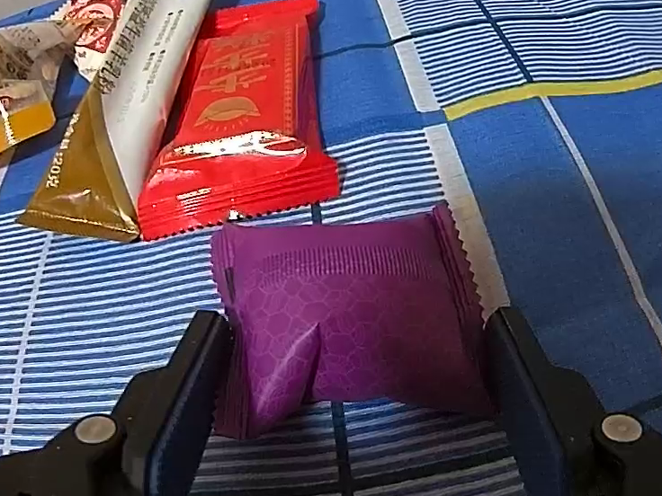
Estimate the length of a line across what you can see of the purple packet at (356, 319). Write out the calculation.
Actual size ≈ 5.3 cm
Opposite edges: (234, 330), (480, 308)
Size in pixels = √((480 − 234)² + (330 − 308)²) = 247 px
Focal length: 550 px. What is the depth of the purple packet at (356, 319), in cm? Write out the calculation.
Depth = focal length × actual size ÷ size in pixels = 550 × 5.3 ÷ 247 = 11.8 cm
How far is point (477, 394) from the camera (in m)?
0.104
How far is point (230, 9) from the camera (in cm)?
22.9
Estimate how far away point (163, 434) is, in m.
0.076
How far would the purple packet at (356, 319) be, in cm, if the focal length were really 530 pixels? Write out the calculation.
Depth = focal length × actual size ÷ size in pixels = 530 × 5.3 ÷ 247 = 11.4 cm
